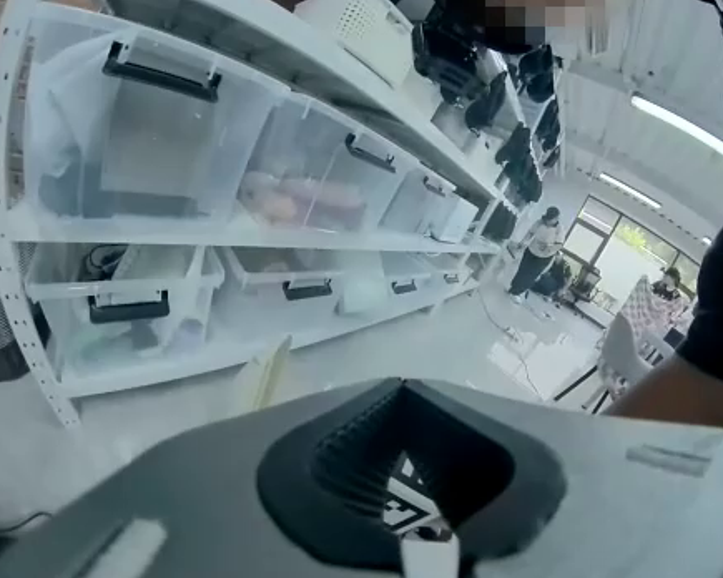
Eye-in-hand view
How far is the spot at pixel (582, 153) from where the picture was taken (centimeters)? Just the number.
273.9
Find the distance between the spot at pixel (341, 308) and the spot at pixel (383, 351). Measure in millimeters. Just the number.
391
